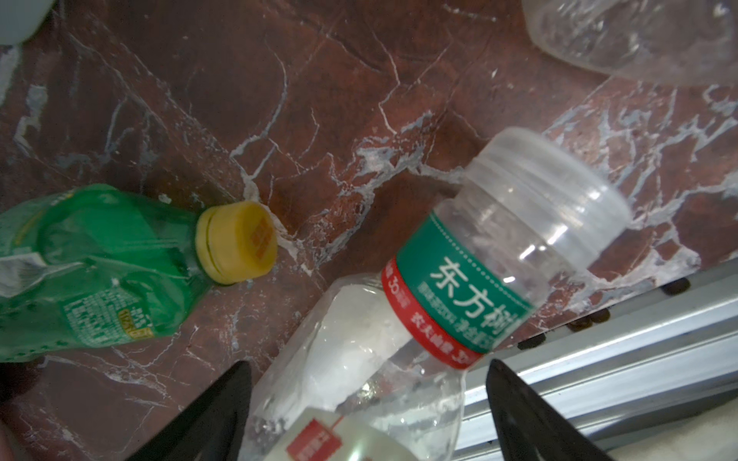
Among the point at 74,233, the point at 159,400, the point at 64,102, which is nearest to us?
the point at 74,233

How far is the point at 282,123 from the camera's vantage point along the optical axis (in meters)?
0.11

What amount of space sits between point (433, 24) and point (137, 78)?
0.393 ft

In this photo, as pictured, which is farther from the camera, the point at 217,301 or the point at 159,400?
the point at 159,400

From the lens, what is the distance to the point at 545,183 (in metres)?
0.07

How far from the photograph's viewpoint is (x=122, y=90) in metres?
0.11

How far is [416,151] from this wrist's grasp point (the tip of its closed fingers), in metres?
0.08

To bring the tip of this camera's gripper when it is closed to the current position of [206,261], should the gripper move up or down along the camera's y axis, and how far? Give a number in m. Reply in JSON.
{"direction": "up", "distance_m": 0.040}

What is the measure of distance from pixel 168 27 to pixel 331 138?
0.239 ft

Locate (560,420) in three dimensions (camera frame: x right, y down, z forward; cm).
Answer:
(4.9, 4.5, 6.5)

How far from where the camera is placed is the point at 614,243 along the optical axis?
0.350 ft

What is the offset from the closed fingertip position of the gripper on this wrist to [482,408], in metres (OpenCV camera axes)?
(0.066, 0.044, 0.053)

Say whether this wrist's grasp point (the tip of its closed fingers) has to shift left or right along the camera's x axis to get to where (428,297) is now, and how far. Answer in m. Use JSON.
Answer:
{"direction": "right", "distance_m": 0.018}

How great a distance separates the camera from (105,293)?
0.373ft

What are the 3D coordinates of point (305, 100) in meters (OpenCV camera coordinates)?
(-0.025, -0.048, 0.102)

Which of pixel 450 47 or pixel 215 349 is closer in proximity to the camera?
pixel 450 47

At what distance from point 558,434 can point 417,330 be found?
0.125 feet

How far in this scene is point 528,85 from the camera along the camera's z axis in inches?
3.63

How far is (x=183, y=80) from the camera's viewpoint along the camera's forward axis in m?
0.10

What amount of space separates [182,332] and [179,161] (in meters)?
0.10

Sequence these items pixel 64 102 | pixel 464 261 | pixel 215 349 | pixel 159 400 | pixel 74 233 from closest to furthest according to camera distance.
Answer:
pixel 464 261, pixel 74 233, pixel 64 102, pixel 215 349, pixel 159 400

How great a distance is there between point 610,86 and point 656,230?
5.8cm

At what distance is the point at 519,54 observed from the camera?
0.09 meters

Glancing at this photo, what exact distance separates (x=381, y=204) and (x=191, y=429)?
0.296 feet

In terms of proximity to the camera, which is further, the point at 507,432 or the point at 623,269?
the point at 623,269

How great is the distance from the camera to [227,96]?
0.10 metres

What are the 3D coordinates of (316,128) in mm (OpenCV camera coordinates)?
(-21, -38, 106)
